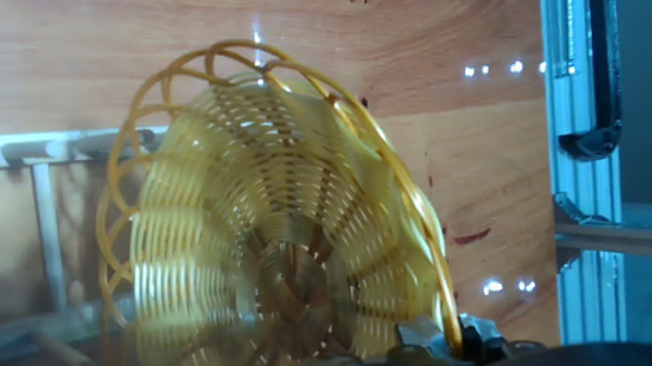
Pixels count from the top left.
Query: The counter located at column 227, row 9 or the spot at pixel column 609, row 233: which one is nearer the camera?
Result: The counter located at column 227, row 9
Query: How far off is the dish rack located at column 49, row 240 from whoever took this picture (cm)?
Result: Approx. 40.1 centimeters
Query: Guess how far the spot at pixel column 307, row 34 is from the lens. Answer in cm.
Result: Approx. 53.7 centimeters
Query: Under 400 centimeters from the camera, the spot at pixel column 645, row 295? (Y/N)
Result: Y
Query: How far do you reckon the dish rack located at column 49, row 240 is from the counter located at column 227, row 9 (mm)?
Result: Approx. 215 millimeters
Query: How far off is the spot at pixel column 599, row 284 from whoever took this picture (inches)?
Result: Approx. 33.4 inches
